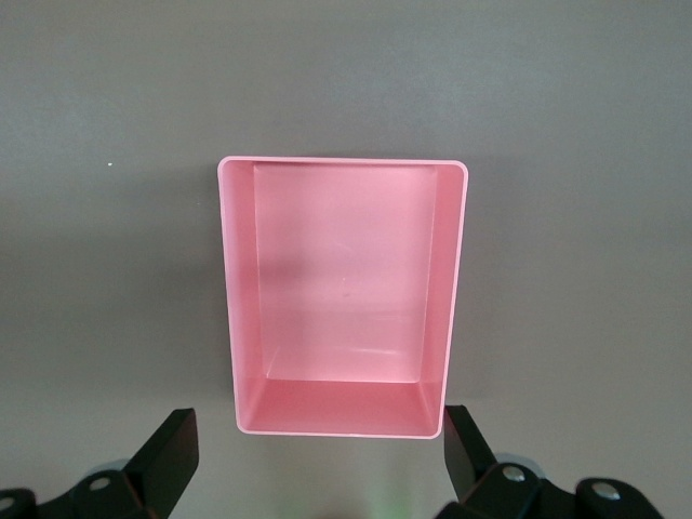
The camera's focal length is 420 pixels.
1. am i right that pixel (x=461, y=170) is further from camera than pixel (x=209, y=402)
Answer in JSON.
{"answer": false}
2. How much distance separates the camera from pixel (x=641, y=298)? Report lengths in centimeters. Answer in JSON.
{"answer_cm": 53.3}
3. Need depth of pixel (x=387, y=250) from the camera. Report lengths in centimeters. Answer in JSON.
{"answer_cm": 52.1}
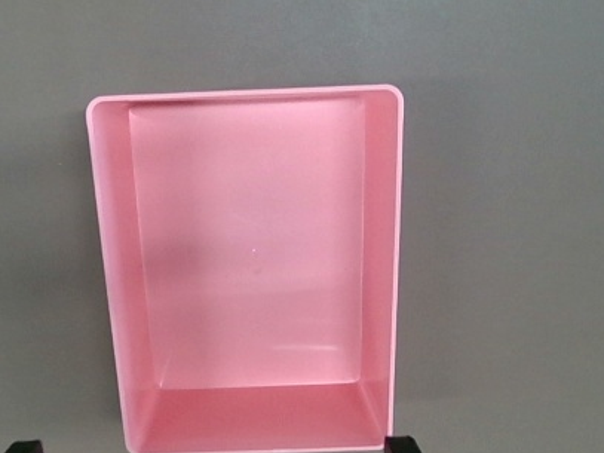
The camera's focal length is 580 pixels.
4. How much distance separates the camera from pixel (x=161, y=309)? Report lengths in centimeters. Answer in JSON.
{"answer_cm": 57.3}
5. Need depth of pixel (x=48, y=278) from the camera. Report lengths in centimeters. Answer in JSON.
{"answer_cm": 55.2}
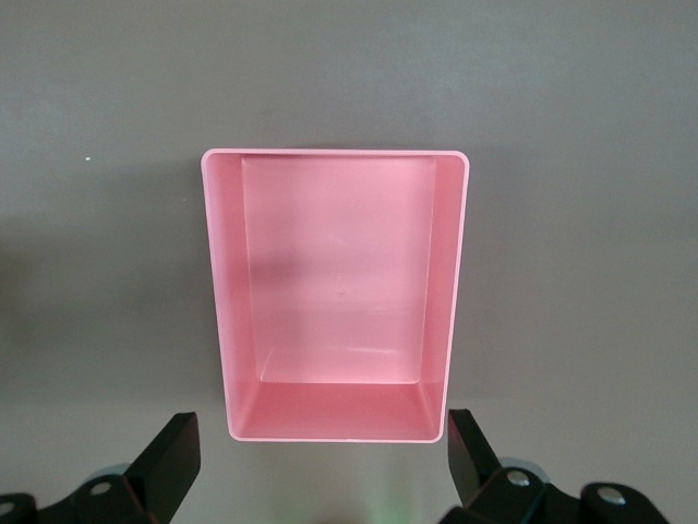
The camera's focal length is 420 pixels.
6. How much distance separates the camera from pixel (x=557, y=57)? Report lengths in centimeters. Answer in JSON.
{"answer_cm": 43.2}
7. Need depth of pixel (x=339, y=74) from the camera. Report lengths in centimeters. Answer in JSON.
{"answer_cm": 43.9}
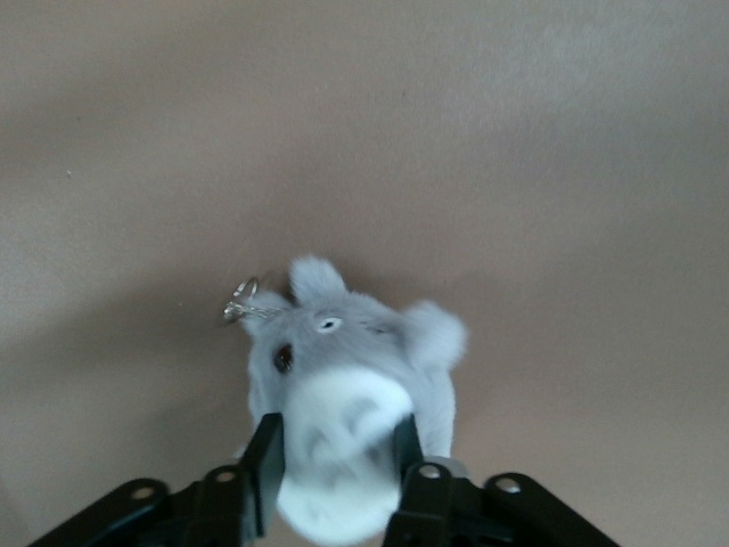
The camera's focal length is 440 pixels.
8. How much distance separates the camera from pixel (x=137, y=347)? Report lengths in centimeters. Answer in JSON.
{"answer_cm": 21.3}
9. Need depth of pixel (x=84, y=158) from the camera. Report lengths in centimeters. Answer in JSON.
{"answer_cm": 19.9}
